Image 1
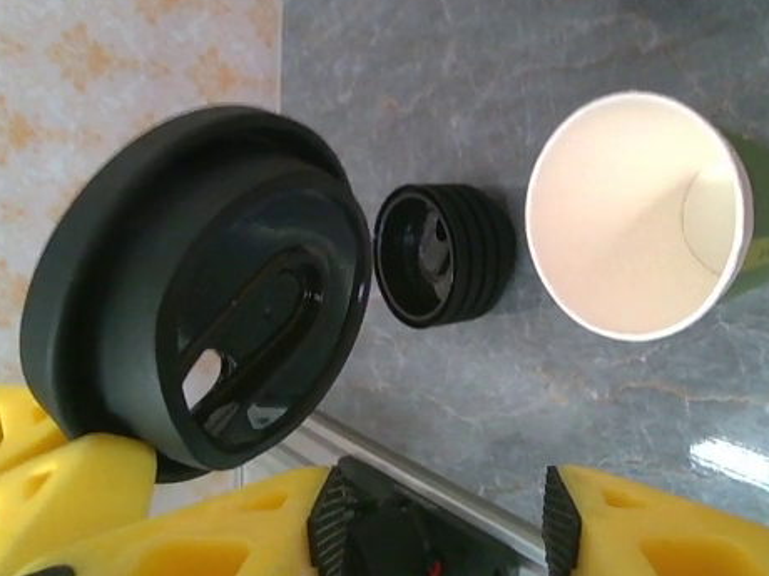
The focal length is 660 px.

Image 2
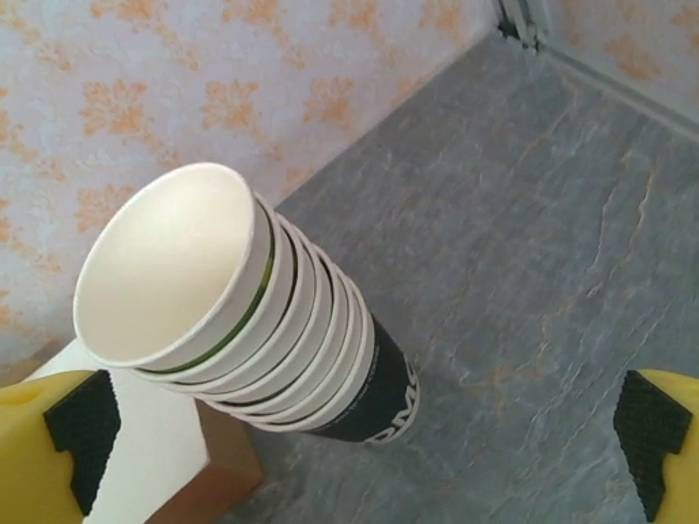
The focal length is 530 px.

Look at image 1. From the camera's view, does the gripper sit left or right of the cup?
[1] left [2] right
[1] left
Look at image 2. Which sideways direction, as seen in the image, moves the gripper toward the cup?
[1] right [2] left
[2] left
